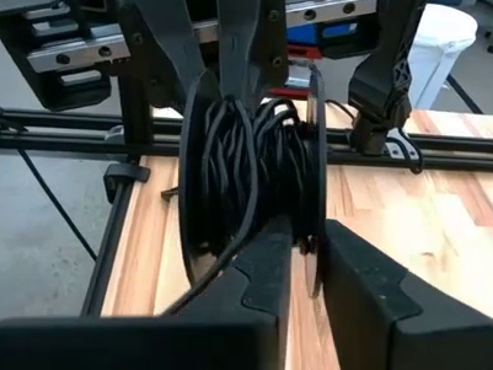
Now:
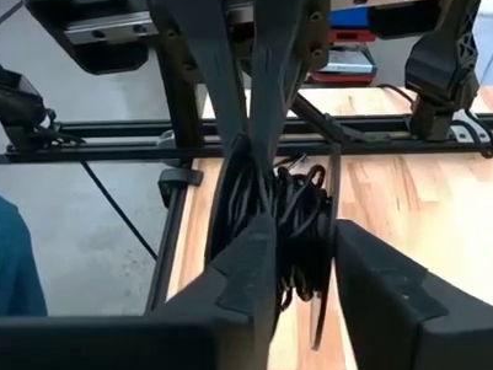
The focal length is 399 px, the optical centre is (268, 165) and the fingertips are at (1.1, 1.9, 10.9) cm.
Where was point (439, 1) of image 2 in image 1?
[378, 18]
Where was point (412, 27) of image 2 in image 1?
[356, 47]
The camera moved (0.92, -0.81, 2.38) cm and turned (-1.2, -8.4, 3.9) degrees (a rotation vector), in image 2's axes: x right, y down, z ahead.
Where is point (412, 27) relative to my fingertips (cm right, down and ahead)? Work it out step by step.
Same point in image 1: (356, 47)
Lens distortion: small
Corrected for the turn = (356, 47) rotated by (1.2, 8.4, -3.9) degrees = (412, 24)
Disparity in y = 24 - 27 = -3 px, too small to triangulate
Depth by eye ≈ 18.2 cm
Right of the camera = (x - centre x) × depth / focal length = (412 - 268) × 18.2 / 399 = 6.6 cm
Down from the camera = (y - centre y) × depth / focal length = (27 - 165) × 18.2 / 399 = -6.3 cm
Offset = (right, down, depth) - fingertips = (6.6, -6.3, 18.2) - (1.1, 1.9, 10.9) = (5.5, -8.2, 7.3) cm
Would closing now pinch that exact spot? no
